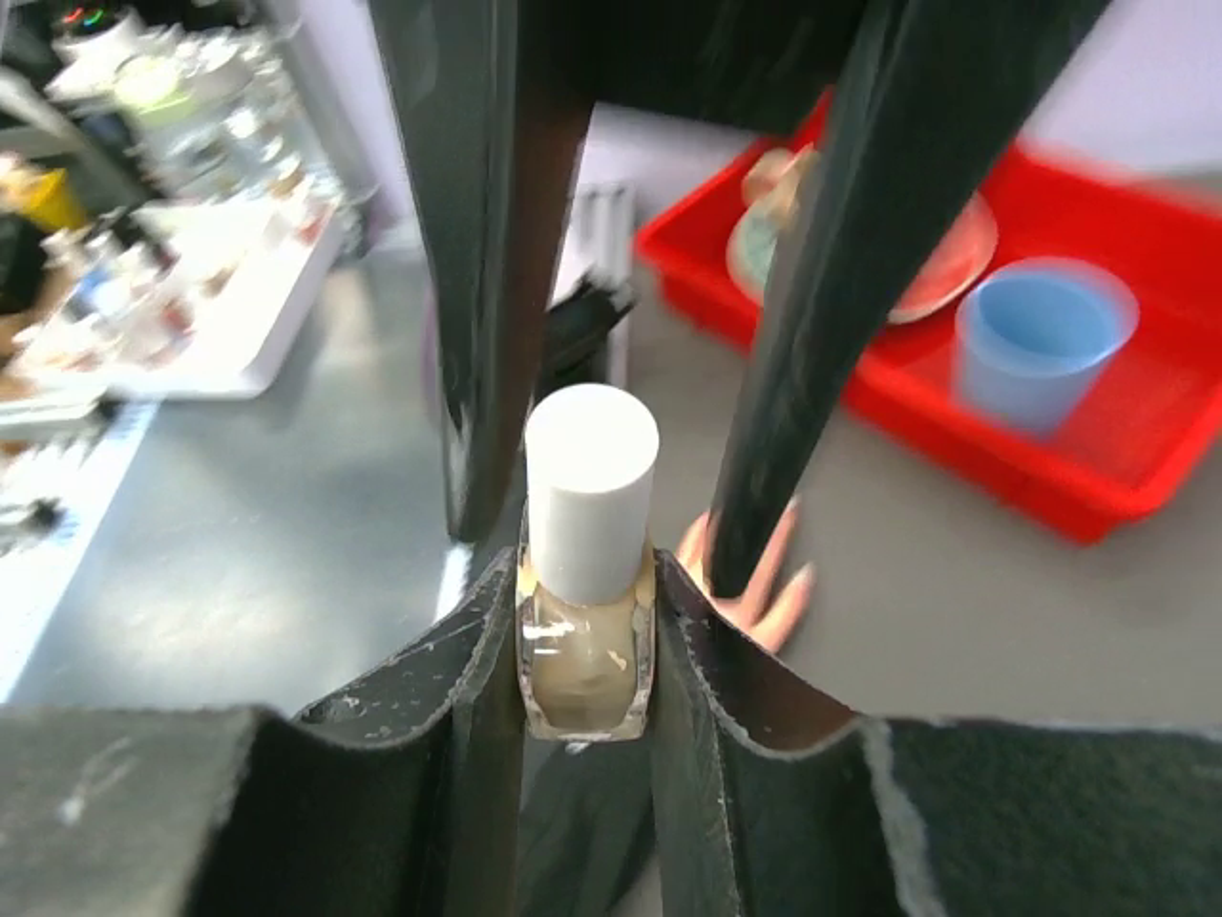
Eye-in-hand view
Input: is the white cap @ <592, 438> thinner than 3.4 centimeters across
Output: Yep
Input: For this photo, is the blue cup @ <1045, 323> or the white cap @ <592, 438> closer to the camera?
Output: The white cap sits closer.
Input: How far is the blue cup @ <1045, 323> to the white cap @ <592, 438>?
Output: I get 0.498 meters.
